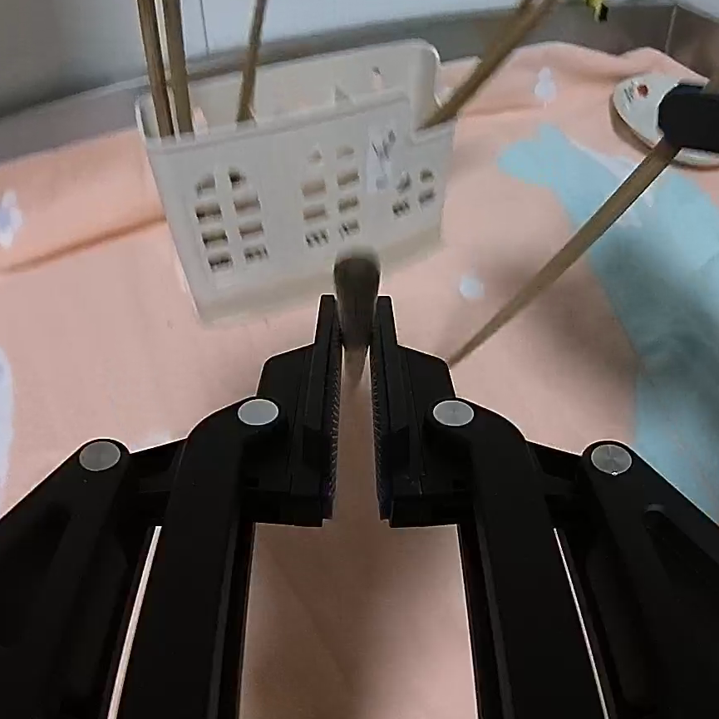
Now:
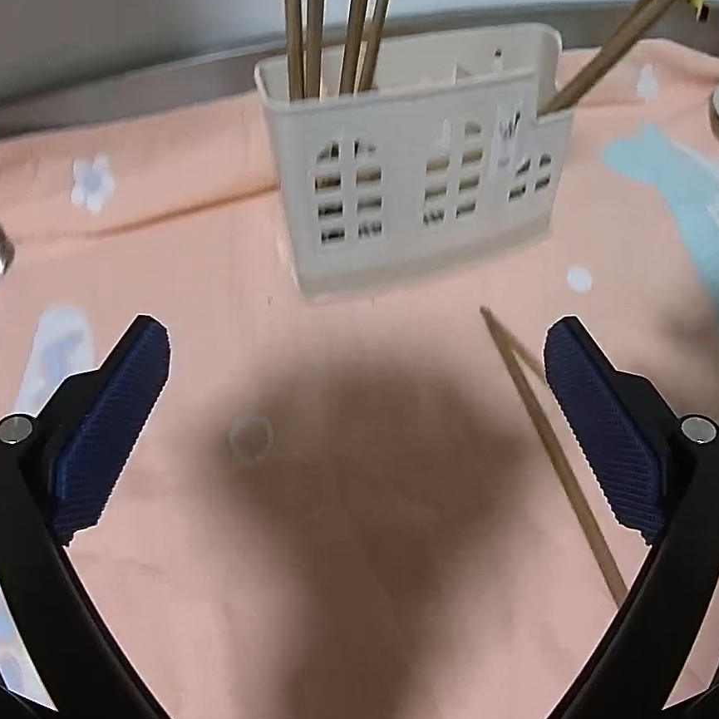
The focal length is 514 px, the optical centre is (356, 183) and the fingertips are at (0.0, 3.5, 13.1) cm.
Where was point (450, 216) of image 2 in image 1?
[334, 236]
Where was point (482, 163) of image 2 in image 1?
[359, 183]
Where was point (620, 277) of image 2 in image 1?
[513, 282]
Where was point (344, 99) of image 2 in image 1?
[215, 133]
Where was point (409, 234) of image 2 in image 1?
[295, 256]
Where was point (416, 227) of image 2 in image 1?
[301, 248]
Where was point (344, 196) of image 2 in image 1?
[226, 224]
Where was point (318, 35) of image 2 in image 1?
[182, 74]
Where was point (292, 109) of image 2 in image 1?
[164, 146]
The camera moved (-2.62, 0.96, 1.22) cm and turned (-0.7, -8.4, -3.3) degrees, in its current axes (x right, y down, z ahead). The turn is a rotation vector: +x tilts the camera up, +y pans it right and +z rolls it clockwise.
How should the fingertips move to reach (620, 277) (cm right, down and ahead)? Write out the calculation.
In image 1: (513, 282)
Lens distortion: too large to triangulate
Depth ≈ 32.3 cm
Right of the camera ≈ 18.6 cm
Down from the camera ≈ 6.6 cm
From the fingertips = (right, down, depth) - fingertips = (18.6, 6.6, 32.3) - (0.0, 3.5, 13.1) = (18.6, 3.1, 19.2) cm
Between the fingers? no
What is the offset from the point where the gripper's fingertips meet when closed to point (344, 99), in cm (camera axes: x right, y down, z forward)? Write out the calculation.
In image 1: (215, 133)
Lens distortion: too large to triangulate
Depth ≈ 24.4 cm
Right of the camera = (x - centre x) * depth / focal length = (344 - 356) * 24.4 / 514 = -0.6 cm
Down from the camera = (y - centre y) * depth / focal length = (99 - 183) * 24.4 / 514 = -4.0 cm
From the fingertips = (right, down, depth) - fingertips = (-0.6, -4.0, 24.4) - (0.0, 3.5, 13.1) = (-0.6, -7.5, 11.3) cm
Between the fingers? no
